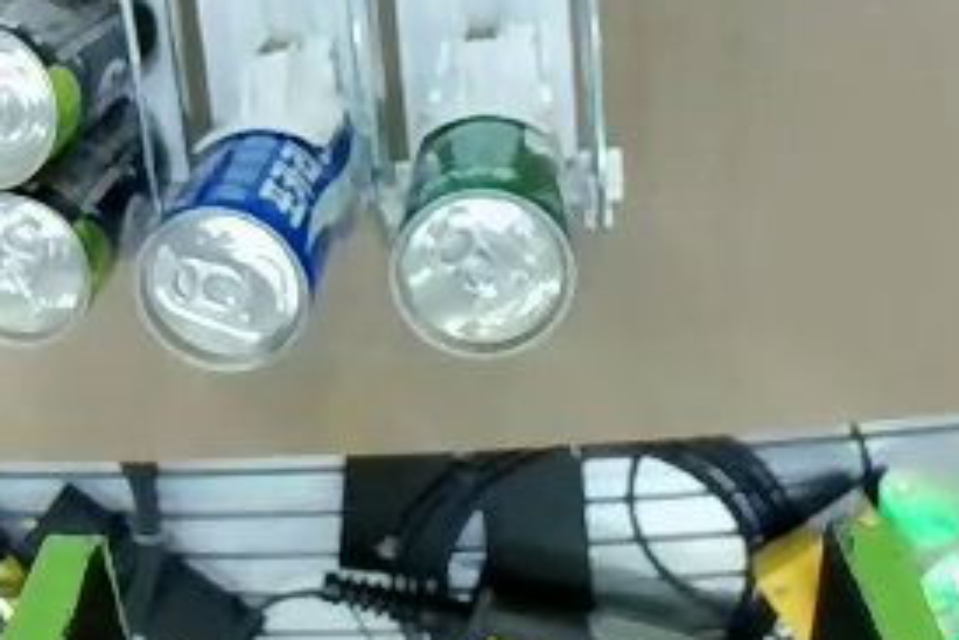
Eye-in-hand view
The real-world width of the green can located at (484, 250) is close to 48 millimeters.
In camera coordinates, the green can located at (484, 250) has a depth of 354 millimeters.
